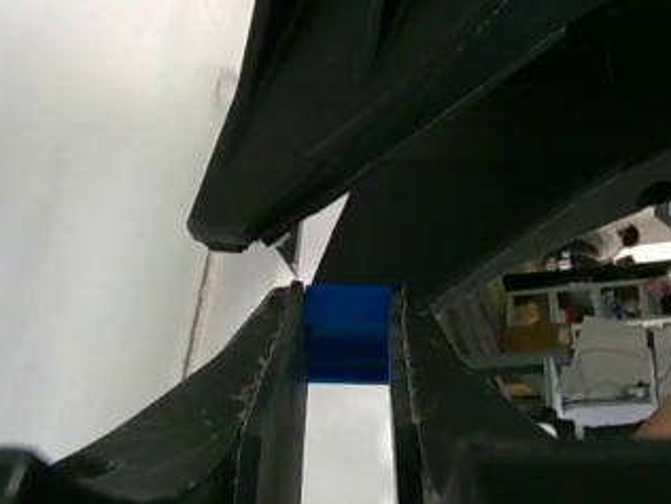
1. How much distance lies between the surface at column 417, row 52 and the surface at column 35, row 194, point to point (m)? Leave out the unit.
0.31
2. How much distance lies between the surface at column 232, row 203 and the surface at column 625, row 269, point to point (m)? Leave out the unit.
4.81
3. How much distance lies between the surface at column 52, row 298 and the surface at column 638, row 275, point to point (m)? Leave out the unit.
4.53
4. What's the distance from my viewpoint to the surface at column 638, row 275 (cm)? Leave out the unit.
455
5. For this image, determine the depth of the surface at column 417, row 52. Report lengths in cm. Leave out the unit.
14
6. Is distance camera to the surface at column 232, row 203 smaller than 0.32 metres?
Yes
